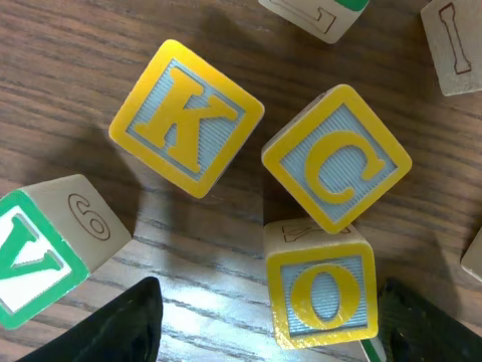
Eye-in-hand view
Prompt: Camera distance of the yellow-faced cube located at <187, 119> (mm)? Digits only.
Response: 82

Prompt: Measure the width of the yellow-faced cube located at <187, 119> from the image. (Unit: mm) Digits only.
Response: 30

